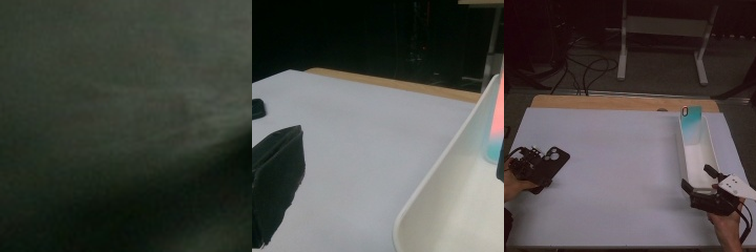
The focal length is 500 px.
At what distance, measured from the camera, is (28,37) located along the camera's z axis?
0.257 feet

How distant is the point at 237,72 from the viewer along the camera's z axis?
8.5 cm

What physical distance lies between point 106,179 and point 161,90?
0.056ft

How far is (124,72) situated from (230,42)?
18 millimetres

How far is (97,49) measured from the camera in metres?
0.08

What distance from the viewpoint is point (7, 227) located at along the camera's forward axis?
0.08 m

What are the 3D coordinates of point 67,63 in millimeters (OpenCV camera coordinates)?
(-10, -10, 80)

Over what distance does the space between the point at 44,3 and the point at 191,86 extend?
2.7 cm

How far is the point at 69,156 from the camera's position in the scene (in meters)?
0.08

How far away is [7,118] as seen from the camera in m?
0.08

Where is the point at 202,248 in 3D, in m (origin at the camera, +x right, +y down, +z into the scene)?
(0.013, 0.021, 0.090)

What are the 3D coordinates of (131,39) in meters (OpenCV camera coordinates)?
(0.001, -0.014, 0.081)

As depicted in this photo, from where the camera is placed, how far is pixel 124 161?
0.08 meters

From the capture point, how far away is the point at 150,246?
0.09 meters

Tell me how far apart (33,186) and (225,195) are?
0.03m

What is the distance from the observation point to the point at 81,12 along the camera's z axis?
3.12 inches

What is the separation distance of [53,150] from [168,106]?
0.02 meters
